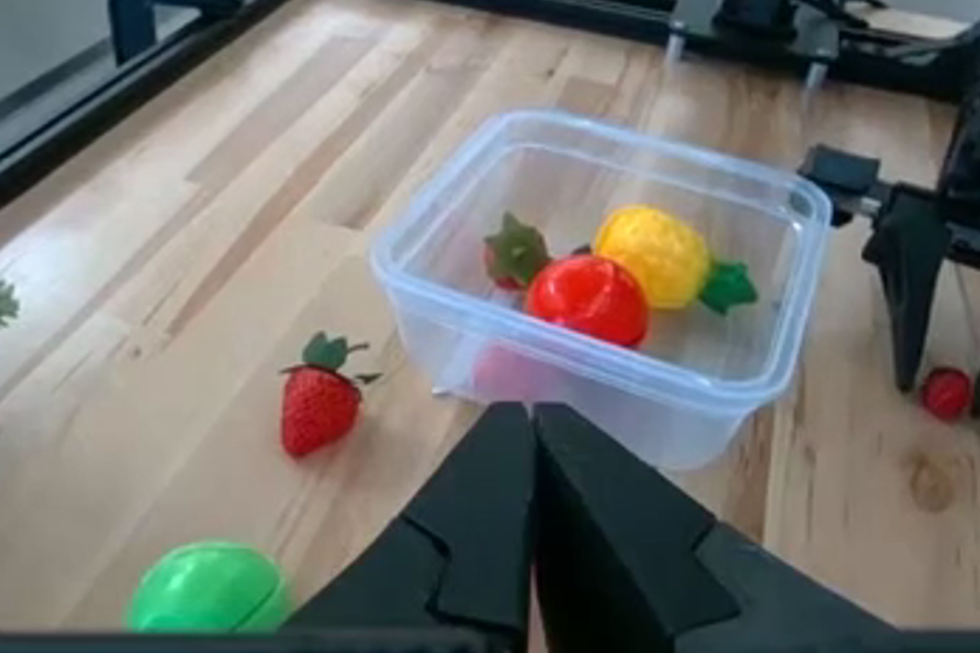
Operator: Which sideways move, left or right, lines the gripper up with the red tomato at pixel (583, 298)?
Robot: Right
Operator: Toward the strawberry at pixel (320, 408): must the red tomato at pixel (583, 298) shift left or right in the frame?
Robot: Left
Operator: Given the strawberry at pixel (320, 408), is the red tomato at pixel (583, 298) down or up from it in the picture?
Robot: Up
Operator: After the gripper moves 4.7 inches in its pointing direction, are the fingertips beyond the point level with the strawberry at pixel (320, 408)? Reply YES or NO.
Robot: NO
